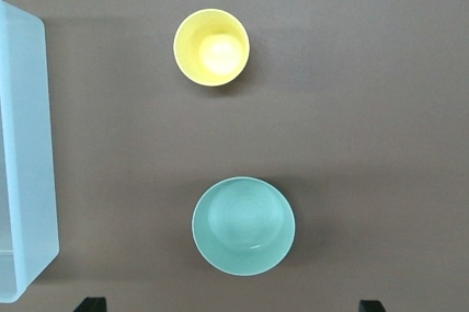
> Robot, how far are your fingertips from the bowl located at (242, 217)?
Something like 37.5 cm.
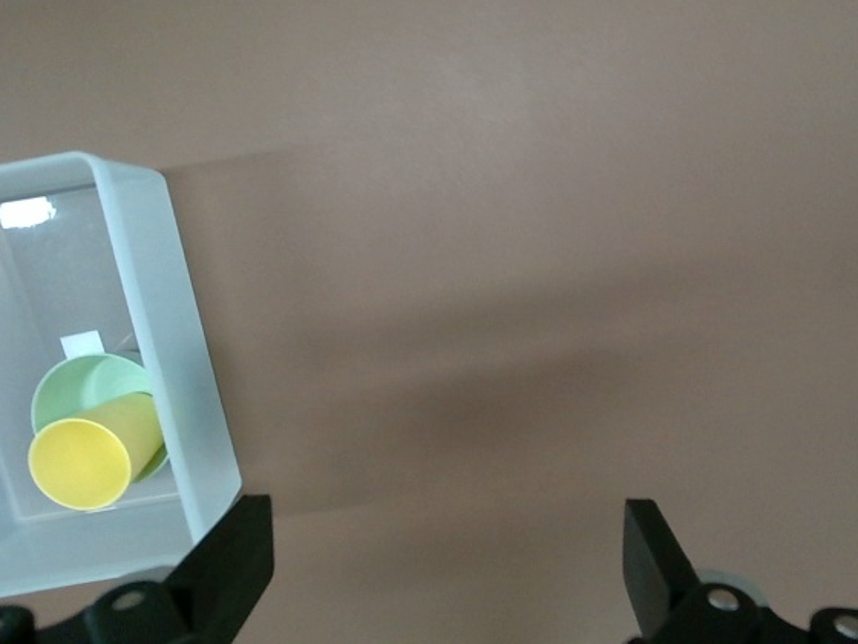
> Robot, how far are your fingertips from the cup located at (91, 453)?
Something like 43.0 cm.
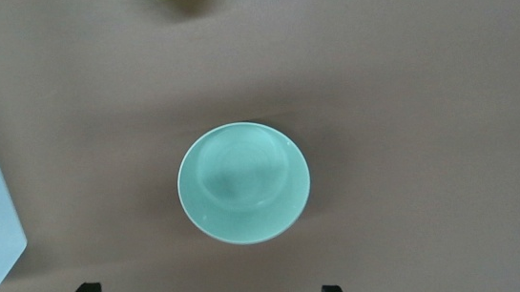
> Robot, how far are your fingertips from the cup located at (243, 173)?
Something like 22.0 cm.
